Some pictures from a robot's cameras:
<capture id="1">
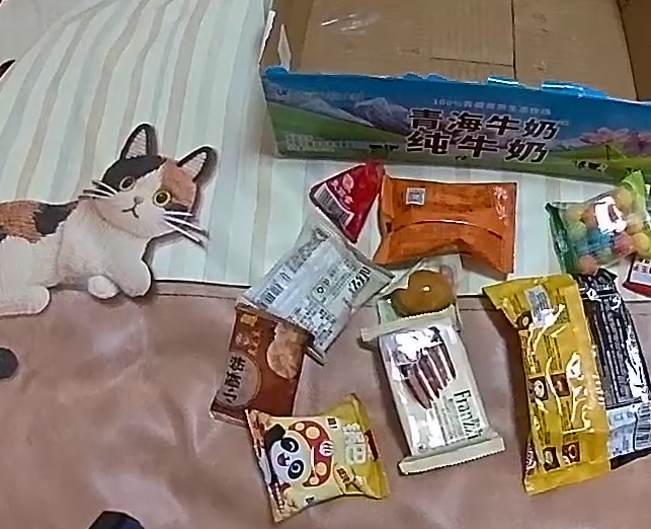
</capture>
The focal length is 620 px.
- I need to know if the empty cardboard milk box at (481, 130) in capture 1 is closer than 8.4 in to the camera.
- No
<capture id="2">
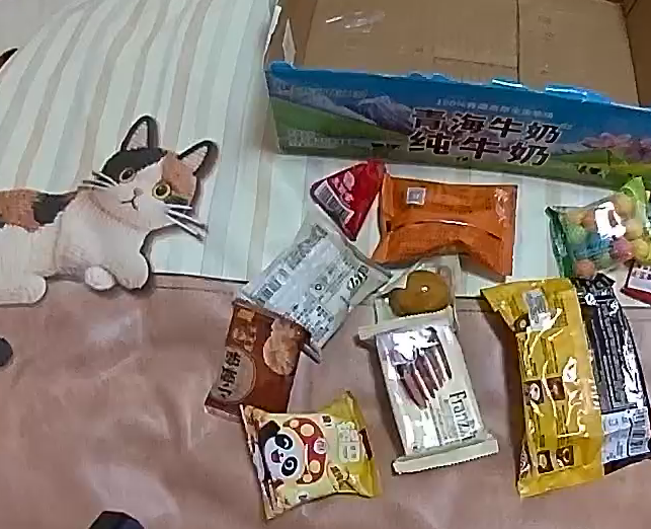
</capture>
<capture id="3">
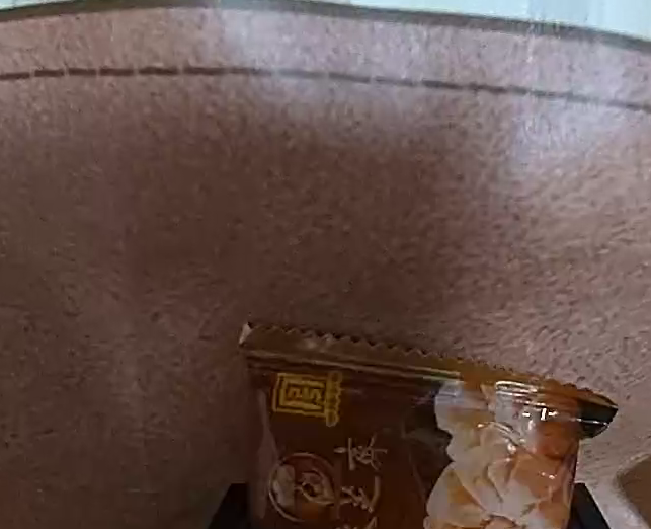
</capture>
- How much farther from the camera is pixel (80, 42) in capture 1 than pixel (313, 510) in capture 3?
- 19.8 in
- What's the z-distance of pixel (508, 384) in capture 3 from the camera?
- 3.6 in
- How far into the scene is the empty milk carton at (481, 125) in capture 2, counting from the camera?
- 17.3 in
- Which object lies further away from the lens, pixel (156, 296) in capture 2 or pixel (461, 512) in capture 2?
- Pixel (156, 296) in capture 2
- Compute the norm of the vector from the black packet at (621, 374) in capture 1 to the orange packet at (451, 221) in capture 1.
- 6.8 in
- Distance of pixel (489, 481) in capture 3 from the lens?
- 3.6 in
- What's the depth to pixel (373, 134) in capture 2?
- 18.6 in
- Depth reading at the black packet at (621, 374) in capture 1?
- 16.0 in
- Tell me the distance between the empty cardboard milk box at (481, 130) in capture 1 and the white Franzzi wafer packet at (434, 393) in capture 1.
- 7.8 in
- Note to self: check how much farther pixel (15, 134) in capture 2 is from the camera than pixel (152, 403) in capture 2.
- 3.7 in
